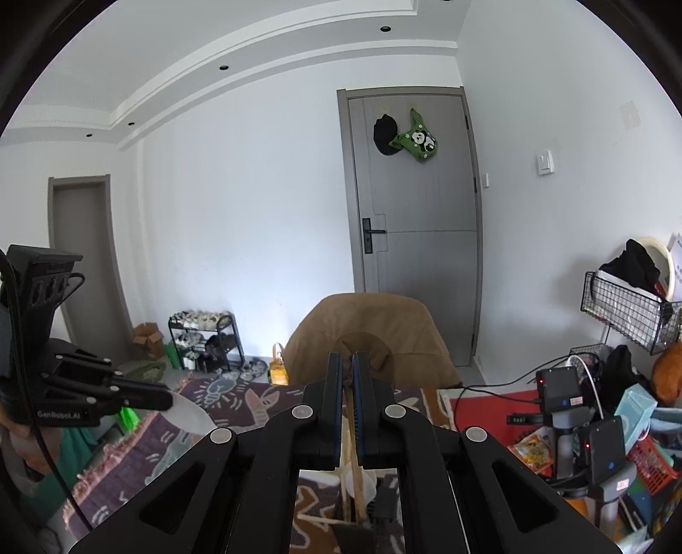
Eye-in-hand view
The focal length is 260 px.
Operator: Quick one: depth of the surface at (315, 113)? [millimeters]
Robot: The surface at (315, 113) sits about 1454mm away.
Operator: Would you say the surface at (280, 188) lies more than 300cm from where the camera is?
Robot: nope
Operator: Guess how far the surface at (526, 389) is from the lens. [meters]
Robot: Estimated at 0.487m.
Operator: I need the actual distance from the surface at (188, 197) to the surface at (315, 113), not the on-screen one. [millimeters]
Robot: About 1195mm.
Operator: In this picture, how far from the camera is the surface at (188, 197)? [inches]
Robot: Somewhere near 69.4in.
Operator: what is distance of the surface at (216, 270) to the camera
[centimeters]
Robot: I'd say 190.7cm.
